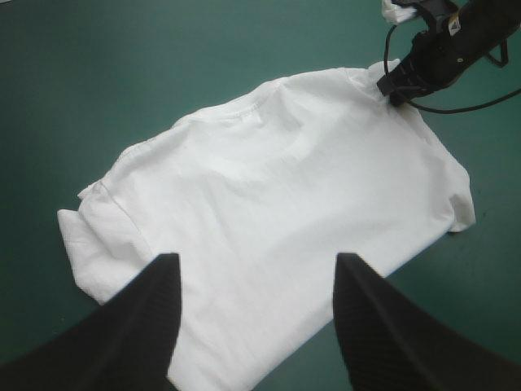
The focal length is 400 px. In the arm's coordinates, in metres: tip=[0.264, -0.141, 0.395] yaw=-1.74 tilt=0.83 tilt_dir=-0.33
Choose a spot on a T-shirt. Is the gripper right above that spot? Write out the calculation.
T-shirt: at (294, 174)
Where the gripper would land: (210, 347)
Offset right in the picture ≈ 0.099 m
Offset up in the picture ≈ 0.193 m
Picture right, in the arm's axes = (cos(yaw), sin(yaw)) = (cos(-1.74), sin(-1.74)) = (-0.168, -0.986)
Picture up, in the arm's axes = (-sin(yaw), cos(yaw)) = (0.986, -0.168)
Move = offset right · picture right + offset up · picture up = 0.099 · (-0.168, -0.986) + 0.193 · (0.986, -0.168) = (0.174, -0.130) m
Target = tip + move = (0.264, -0.141) + (0.174, -0.130) = (0.438, -0.271) m
Length of the move = √(0.174² + (-0.130)²) = 0.217 m
Lined up (within 0.02 m)? 0.217 ≥ 0.02, so no
